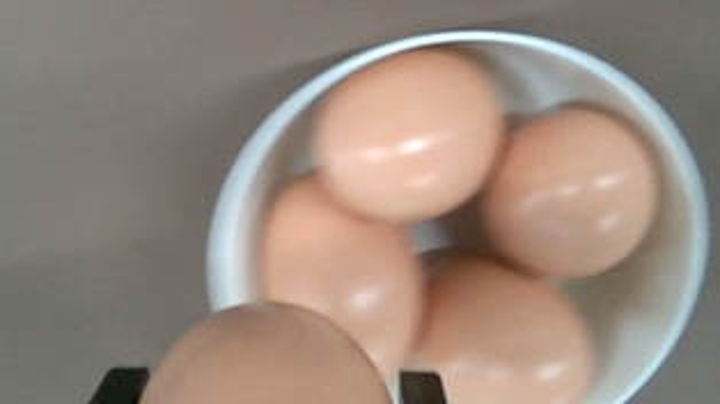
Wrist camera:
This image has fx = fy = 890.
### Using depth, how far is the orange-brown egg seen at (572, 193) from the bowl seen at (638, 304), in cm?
~4.3 cm

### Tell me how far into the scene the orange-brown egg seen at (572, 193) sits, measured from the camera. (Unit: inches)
~8.4 in

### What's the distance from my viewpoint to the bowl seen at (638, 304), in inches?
~9.1 in

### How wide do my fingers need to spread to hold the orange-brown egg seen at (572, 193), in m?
~0.040 m

